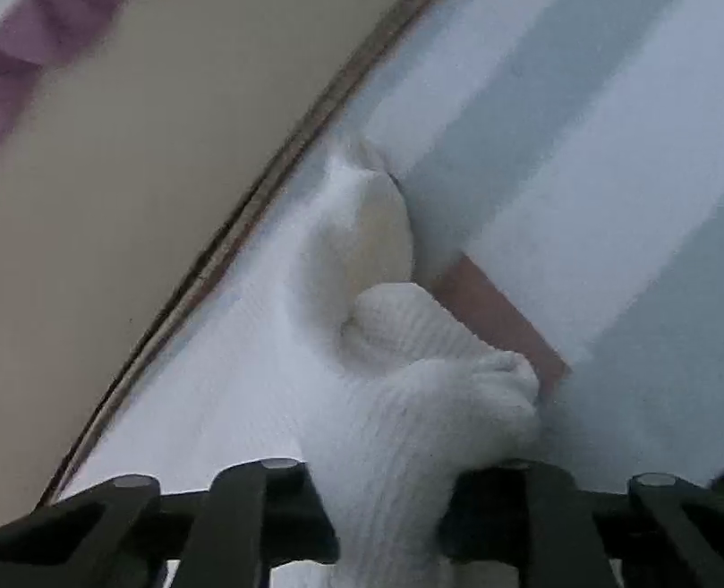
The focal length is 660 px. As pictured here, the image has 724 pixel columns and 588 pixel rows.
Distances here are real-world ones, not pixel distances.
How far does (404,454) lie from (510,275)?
0.108 meters

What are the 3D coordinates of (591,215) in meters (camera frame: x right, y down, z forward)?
(0.067, -0.023, 0.188)

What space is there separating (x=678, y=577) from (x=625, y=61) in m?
0.183

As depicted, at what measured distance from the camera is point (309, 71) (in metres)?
0.347

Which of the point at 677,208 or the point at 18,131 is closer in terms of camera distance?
the point at 677,208

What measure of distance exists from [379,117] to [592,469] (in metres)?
0.214

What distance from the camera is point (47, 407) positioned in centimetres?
41.0

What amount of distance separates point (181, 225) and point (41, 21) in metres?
0.140

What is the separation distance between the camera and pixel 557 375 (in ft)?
0.567

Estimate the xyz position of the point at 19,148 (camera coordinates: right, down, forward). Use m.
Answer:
(-0.185, -0.078, 0.323)

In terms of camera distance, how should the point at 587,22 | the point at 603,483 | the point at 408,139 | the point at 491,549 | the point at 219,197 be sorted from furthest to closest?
the point at 219,197, the point at 408,139, the point at 587,22, the point at 603,483, the point at 491,549

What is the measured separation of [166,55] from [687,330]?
11.14 inches

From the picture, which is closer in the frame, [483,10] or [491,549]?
[491,549]

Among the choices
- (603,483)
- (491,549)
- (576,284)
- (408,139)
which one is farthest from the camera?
(408,139)

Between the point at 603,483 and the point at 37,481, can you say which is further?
the point at 37,481

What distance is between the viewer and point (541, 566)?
7.0 centimetres

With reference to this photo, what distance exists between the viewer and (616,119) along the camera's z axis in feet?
0.645

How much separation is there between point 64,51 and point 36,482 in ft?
1.002

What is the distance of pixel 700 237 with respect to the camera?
15.5 centimetres

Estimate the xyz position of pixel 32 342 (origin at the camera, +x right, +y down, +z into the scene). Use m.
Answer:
(-0.205, 0.030, 0.384)

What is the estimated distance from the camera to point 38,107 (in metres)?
0.316

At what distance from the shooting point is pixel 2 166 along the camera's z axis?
32.5cm

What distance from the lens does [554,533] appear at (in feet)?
0.256
